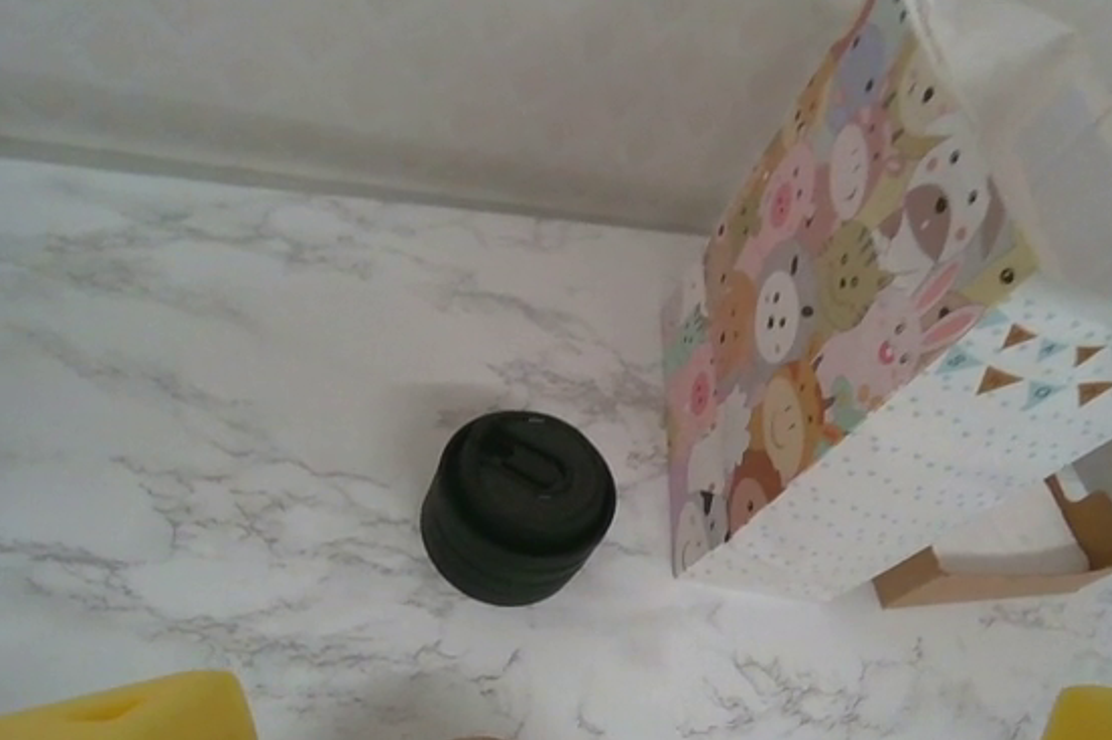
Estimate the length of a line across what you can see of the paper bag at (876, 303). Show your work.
Physical span: about 22.8 cm
Edge pixels: (777, 133), (993, 505)
Span in the image = sqrt((993 - 777)^2 + (505 - 133)^2) = 430 px
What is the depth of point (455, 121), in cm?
50.4
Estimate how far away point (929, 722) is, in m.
0.487
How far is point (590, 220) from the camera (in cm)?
60.4
